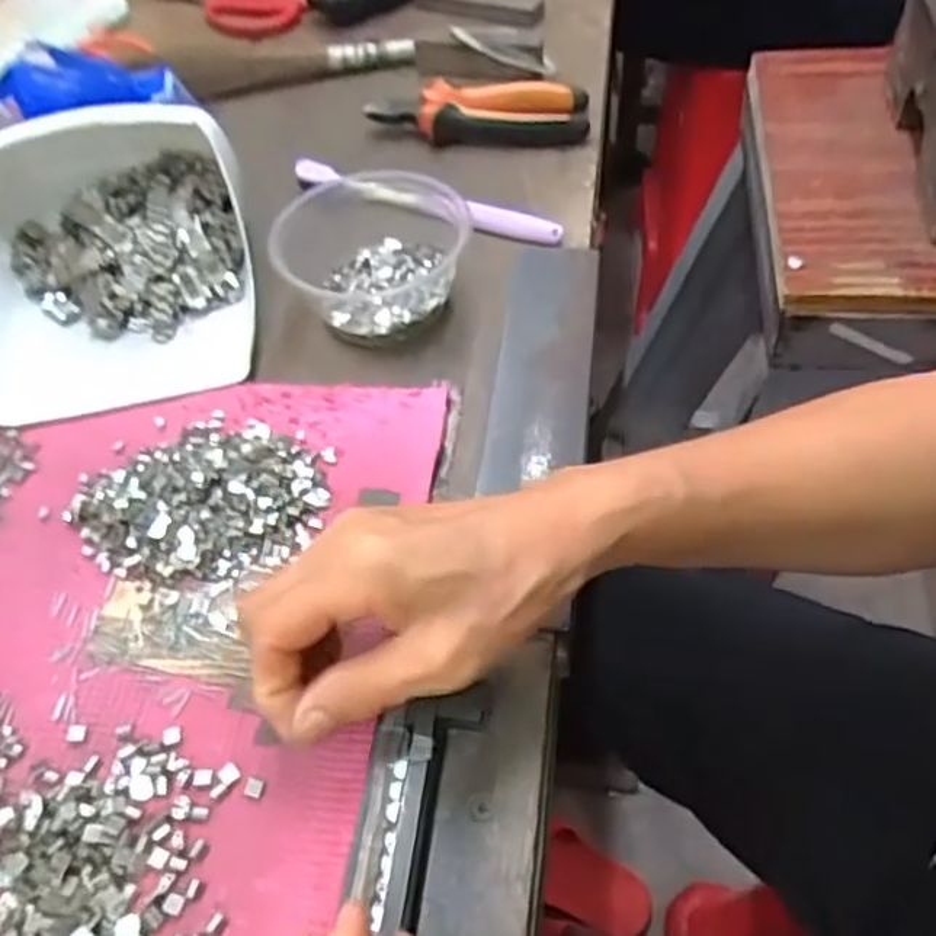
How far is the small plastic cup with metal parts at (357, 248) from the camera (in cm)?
48.4
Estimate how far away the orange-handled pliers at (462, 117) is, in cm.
59.1
